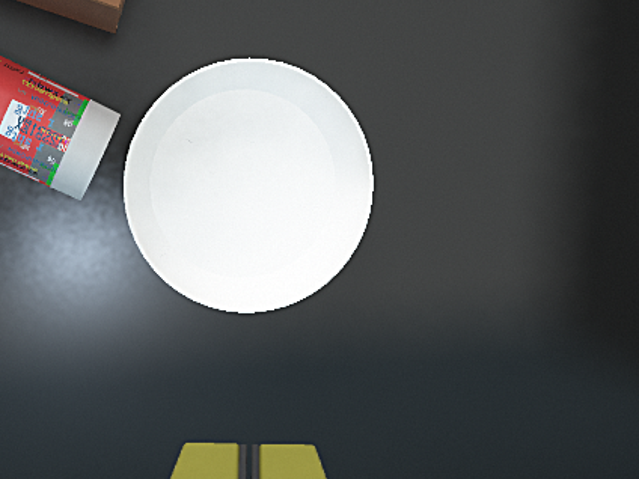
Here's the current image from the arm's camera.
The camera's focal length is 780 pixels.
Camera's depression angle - 72 deg
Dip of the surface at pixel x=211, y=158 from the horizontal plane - 0 deg
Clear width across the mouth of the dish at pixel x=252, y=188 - 12.1 cm
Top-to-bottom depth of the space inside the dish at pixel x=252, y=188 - 2.0 cm
